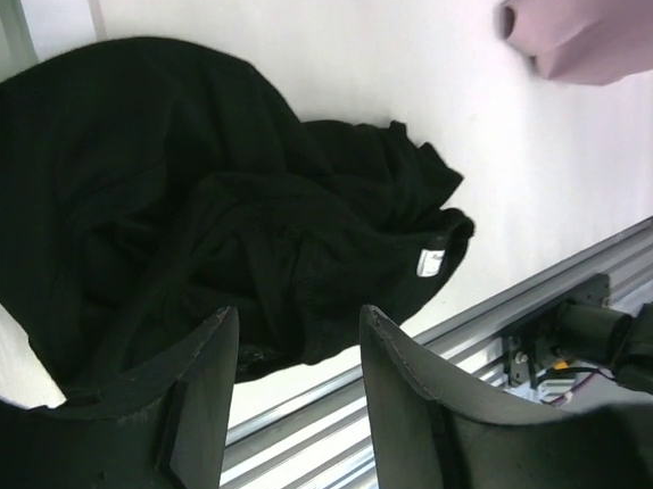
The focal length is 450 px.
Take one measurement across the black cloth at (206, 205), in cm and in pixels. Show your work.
True size ≈ 18.5 cm
Opposite edges: (140, 37), (273, 371)
Size in the image = √((273 − 140)² + (371 − 37)²) = 360 px
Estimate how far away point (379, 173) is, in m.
0.27
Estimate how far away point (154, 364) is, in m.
0.09
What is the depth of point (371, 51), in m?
0.32
